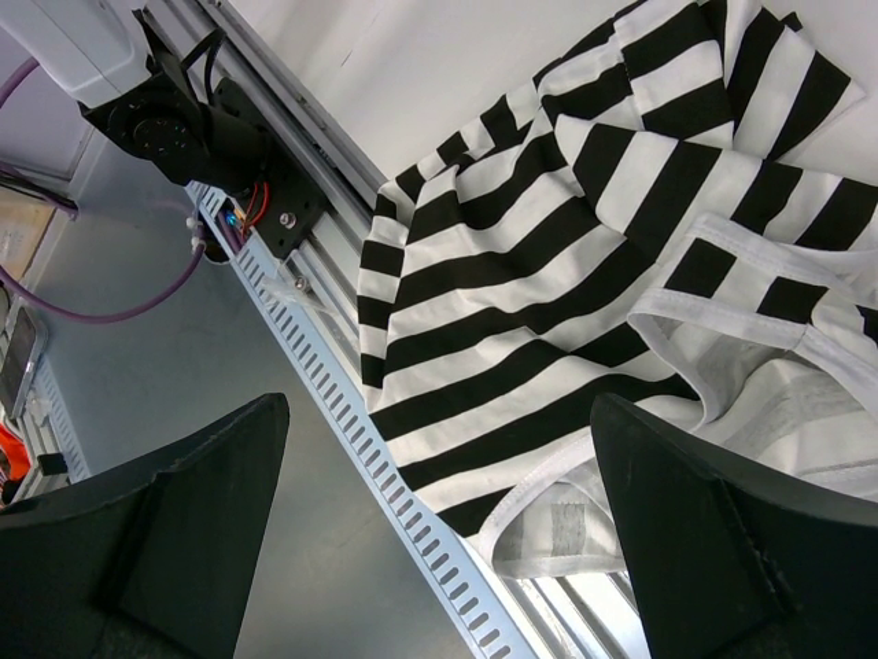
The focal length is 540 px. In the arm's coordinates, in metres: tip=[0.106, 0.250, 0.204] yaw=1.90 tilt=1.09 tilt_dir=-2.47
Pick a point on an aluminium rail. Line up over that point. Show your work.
Aluminium rail: pixel (412, 507)
Where the gripper would land: (622, 402)
Error right in the image: about -0.149 m
Error up in the image: about -0.073 m
Image right, in the arm's axes = (cos(yaw), sin(yaw)) = (cos(1.90), sin(1.90)) = (-0.323, 0.946)
Image up, in the arm's axes = (-sin(yaw), cos(yaw)) = (-0.946, -0.323)
Move = error right * image right + error up * image up = -0.149 * (-0.323, 0.946) + (-0.073) * (-0.946, -0.323) = (0.117, -0.117) m
Target = tip + move = (0.106, 0.250) + (0.117, -0.117) = (0.223, 0.133) m
Distance to move = sqrt(0.117^2 + (-0.117)^2) = 0.165 m
Already lined up (within 0.02 m)? 0.165 >= 0.02, so no
